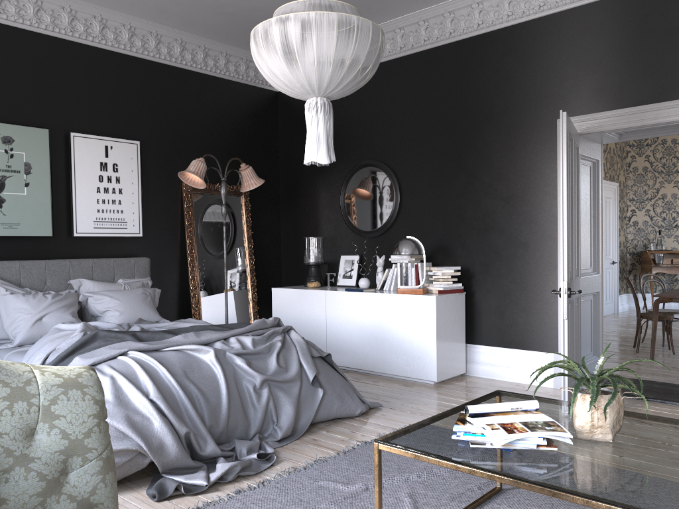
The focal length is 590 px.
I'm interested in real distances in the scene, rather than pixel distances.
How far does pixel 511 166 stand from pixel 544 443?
13.4 ft

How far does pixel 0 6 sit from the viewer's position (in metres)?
5.45

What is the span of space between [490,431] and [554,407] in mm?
811

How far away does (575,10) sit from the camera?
5.36m

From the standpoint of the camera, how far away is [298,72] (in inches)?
126

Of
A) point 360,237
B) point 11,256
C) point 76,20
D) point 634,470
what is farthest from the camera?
point 360,237

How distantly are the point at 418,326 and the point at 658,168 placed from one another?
871cm

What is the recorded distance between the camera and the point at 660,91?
492 cm

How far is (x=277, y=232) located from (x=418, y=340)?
3018 millimetres

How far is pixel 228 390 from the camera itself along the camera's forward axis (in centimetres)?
401

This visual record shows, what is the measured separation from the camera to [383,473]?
139 inches

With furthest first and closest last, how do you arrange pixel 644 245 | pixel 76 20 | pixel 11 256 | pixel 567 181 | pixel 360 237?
1. pixel 644 245
2. pixel 360 237
3. pixel 76 20
4. pixel 11 256
5. pixel 567 181

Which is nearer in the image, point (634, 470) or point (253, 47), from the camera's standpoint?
point (634, 470)

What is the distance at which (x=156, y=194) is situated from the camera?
671 cm

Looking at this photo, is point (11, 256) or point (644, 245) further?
point (644, 245)

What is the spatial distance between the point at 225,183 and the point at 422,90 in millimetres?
2419

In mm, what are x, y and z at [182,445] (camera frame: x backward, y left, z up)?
(-3547, 946, -1079)

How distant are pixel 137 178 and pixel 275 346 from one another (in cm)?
308

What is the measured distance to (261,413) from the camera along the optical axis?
411 centimetres

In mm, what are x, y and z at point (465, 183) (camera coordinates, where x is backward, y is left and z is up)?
(-6174, -1327, 872)

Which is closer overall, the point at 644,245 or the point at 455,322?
the point at 455,322

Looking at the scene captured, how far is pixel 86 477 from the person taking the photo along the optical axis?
1961mm

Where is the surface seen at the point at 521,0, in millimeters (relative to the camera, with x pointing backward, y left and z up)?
(-5640, -1746, 2546)
